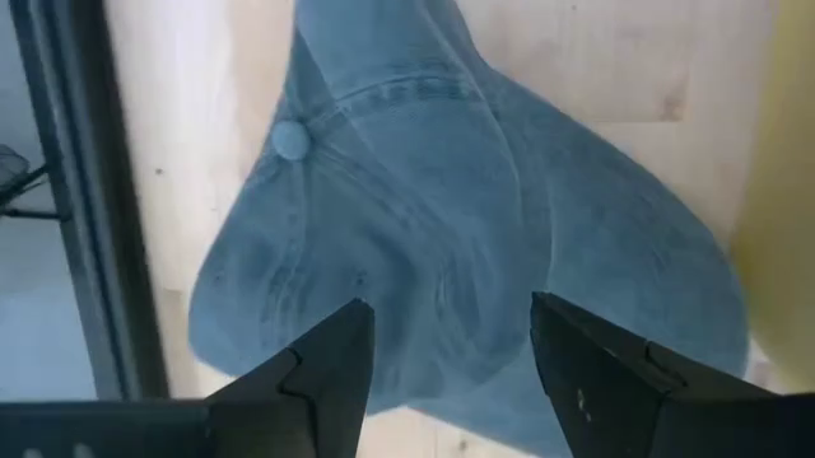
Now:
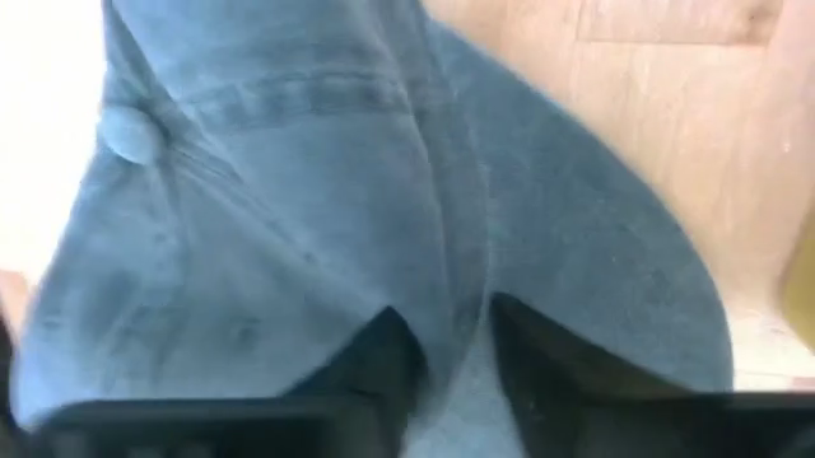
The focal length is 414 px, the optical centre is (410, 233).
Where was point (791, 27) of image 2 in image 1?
[693, 110]
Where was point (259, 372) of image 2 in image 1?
hidden
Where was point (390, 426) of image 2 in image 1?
on the gripper
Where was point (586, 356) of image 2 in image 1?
on the gripper
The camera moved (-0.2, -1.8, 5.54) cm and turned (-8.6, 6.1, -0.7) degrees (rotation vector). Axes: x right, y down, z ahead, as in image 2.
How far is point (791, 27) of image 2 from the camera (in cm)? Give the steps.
Match in image 1: (693, 110)
Lens distortion: small
Corrected for the turn = (693, 110) rotated by (8.6, -6.1, 0.7) degrees = (648, 53)
Shift in x = 648 - 791 = -143 px
Pixels from centre = 648 - 410 = 238 px
Depth = (focal length × move right - pixels from centre × move ahead) / shift = (414 × (-0.2) - 238 × 5.54) / (-143) = (-82.8 - 1318.52) / (-143) = -1401.32 / (-143) = 9.8 cm
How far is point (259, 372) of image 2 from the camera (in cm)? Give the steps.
Match in image 1: hidden, so can't triangulate
Estimated depth ≈ 14.4 cm
